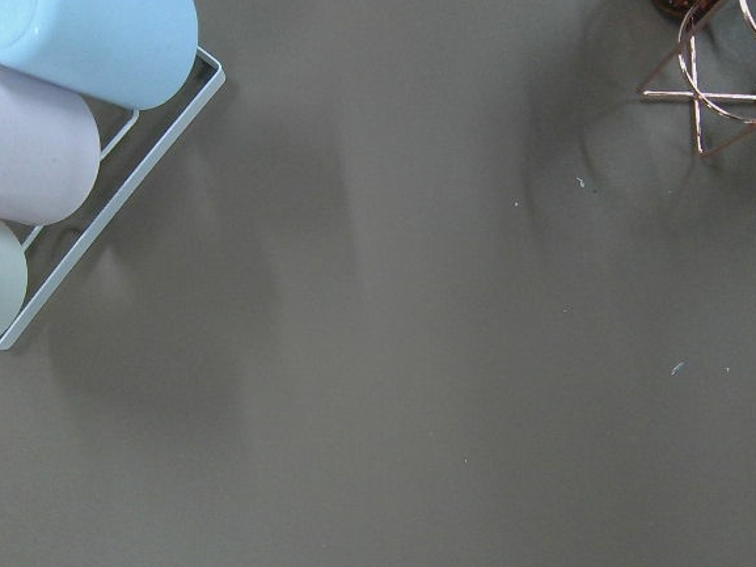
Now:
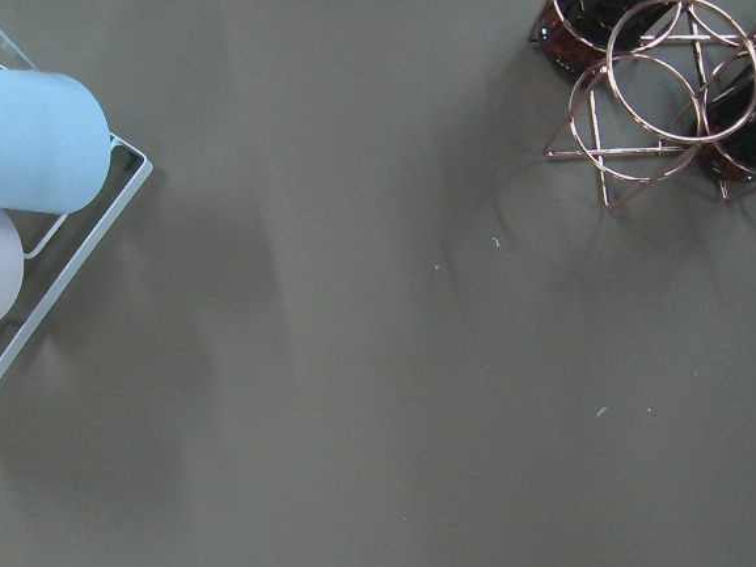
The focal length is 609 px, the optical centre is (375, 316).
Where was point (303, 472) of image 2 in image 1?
[364, 404]
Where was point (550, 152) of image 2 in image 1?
[645, 91]
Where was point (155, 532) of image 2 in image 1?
[209, 453]
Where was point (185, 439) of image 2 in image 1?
[245, 361]
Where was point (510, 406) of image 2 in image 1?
[582, 354]
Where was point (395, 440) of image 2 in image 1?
[460, 379]
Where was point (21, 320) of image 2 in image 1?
[83, 226]
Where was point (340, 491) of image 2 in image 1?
[400, 427]
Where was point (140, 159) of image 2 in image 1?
[213, 68]
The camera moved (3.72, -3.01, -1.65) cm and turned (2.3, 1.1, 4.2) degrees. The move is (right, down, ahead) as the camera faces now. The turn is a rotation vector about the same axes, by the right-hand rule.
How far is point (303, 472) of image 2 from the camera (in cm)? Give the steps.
Match in image 1: (364, 404)
Lens distortion: small
Without the rotation = (364, 404) rotated by (-2.3, -1.1, -4.2) degrees = (360, 430)
Disparity in x = 360 - 303 = 57 px
Pixels from centre = 360 - 375 = -15 px
Depth = (focal length * move right - pixels from centre * move ahead) / disparity = (609 * 3.72 - (-15) * (-1.65)) / 57 = (2265.48 - 24.75) / 57 = 2240.73 / 57 = 39.3 cm
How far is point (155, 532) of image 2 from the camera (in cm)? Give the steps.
Match in image 1: (209, 453)
Lens distortion: small
Without the rotation = (209, 453) rotated by (-2.3, -1.1, -4.2) degrees = (206, 492)
Disparity in x = 206 - 155 = 51 px
Pixels from centre = 206 - 375 = -169 px
Depth = (focal length * move right - pixels from centre * move ahead) / disparity = (609 * 3.72 - (-169) * (-1.65)) / 51 = (2265.48 - 278.85) / 51 = 1986.63 / 51 = 39.0 cm
